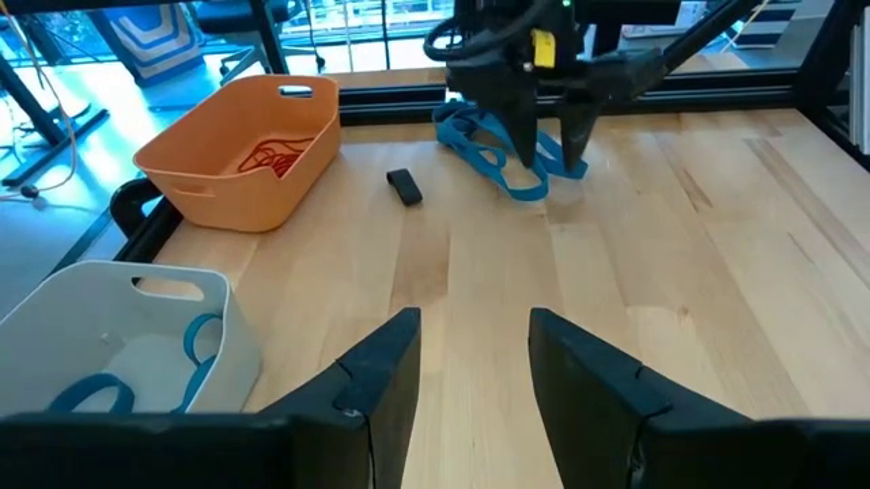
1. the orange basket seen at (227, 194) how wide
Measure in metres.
0.214 metres
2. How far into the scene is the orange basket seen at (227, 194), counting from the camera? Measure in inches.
15.4 inches
